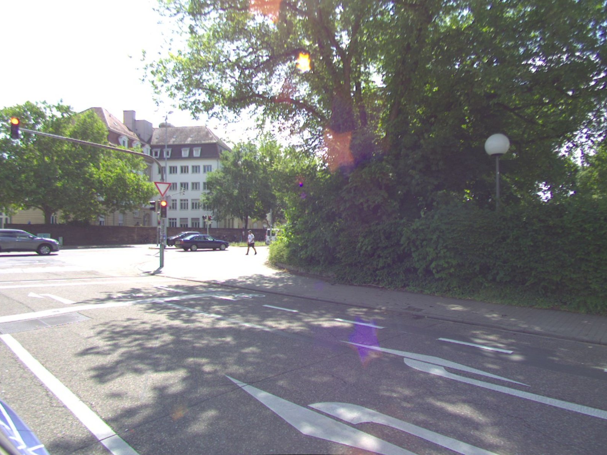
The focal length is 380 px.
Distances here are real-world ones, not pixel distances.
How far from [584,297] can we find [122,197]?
146ft

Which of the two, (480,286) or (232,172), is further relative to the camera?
(232,172)

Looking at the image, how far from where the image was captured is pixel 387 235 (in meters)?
10.6

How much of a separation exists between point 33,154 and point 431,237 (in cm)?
5021

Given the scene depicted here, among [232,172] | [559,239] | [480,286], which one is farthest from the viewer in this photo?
[232,172]

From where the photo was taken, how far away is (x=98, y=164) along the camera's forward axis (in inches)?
1705

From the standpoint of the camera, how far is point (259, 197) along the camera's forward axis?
6154 centimetres

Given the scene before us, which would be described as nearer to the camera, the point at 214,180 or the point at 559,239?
the point at 559,239

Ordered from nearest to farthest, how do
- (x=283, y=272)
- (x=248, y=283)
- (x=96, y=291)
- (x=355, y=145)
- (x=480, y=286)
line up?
(x=480, y=286) < (x=96, y=291) < (x=248, y=283) < (x=355, y=145) < (x=283, y=272)

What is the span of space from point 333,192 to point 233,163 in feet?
176

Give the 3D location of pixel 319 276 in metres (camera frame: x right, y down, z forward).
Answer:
(0.55, 1.60, 12.81)

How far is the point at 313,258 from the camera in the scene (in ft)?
45.5

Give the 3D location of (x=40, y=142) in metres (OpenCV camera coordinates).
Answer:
(-28.89, -9.04, 41.67)

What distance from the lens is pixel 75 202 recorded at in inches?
1553

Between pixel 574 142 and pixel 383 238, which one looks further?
pixel 574 142

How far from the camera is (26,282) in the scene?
466 inches

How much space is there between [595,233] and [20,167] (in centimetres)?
4760

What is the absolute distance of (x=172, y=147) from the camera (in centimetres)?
7279

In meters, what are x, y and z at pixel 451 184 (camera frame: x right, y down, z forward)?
(5.07, -1.43, 12.95)

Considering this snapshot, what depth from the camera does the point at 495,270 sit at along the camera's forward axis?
8721mm

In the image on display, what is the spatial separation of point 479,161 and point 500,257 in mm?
3438

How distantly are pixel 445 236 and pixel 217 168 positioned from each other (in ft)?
213

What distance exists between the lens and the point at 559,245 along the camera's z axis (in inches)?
308
